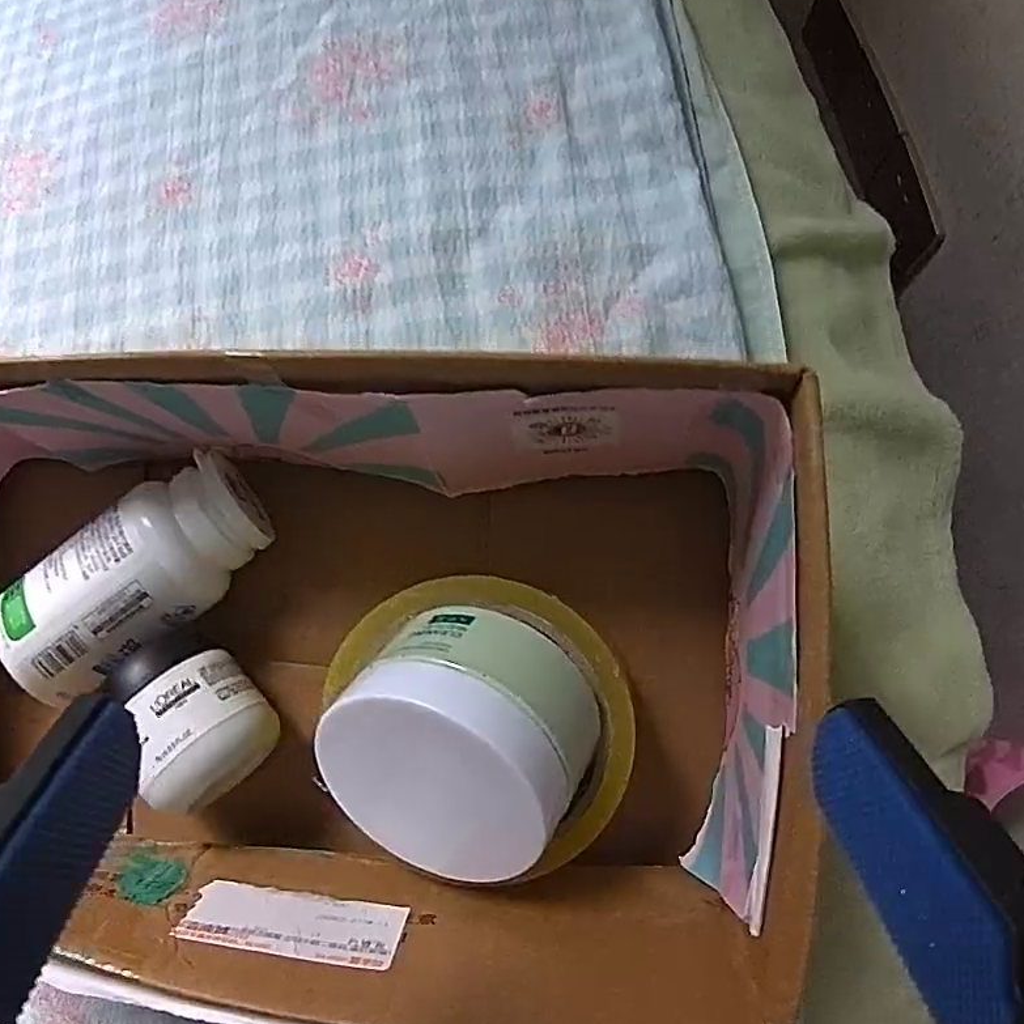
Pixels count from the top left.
With image x growing to the right, if the target is the white lid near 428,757 and the gripper is at the white-lidded jar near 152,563, is the error (target x minus gripper x) positive or negative?
[A] positive
[B] negative
Answer:
[A] positive
Which direction, as seen by the camera, would carry the white-lidded jar toward the white lid rather than away from it: right or left?
[A] right
[B] left
Answer:
[A] right
If I flick the box near 667,939 sideways toward whichever left-or-right border of the image is farthest, does it go right or left?
[A] left
[B] right
Answer:
[A] left
